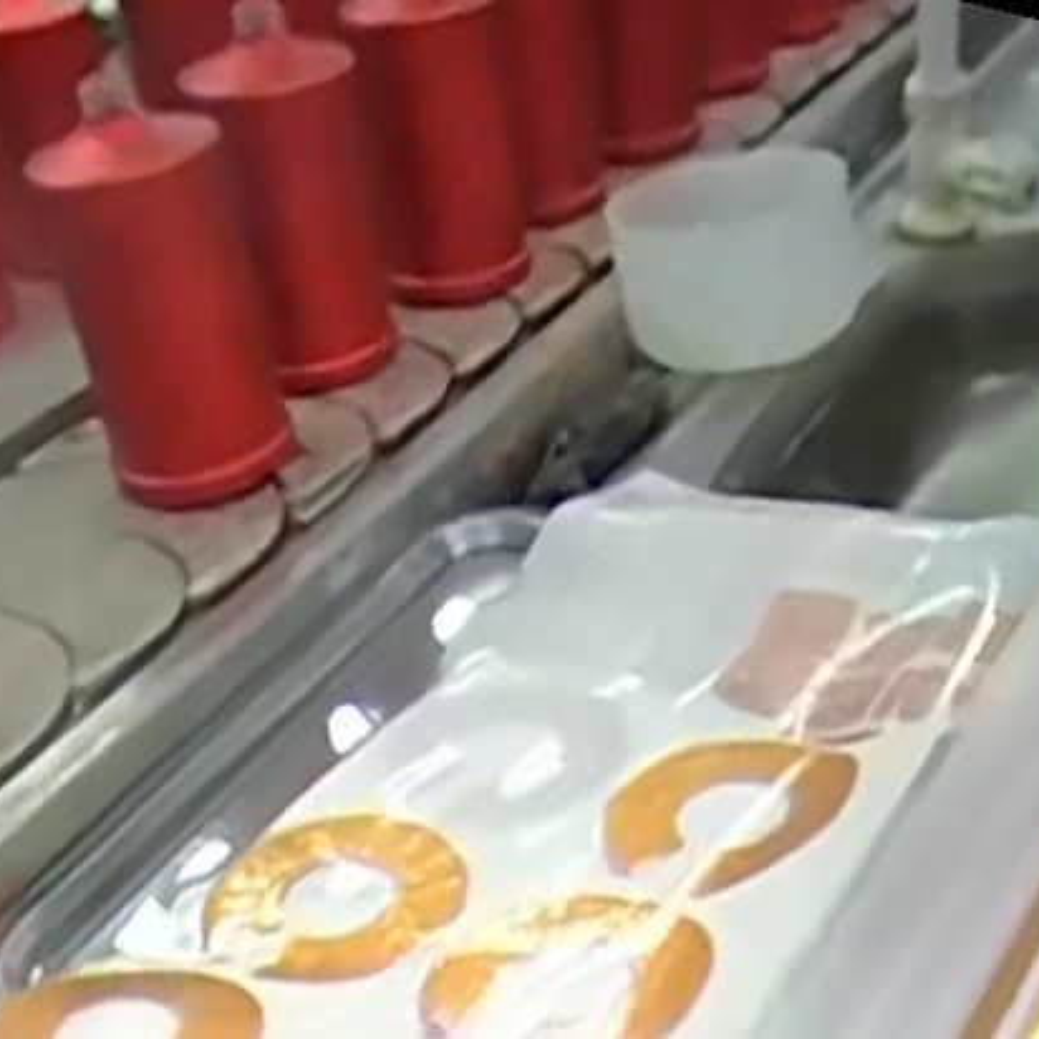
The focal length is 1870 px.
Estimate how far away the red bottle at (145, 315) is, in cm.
87.5
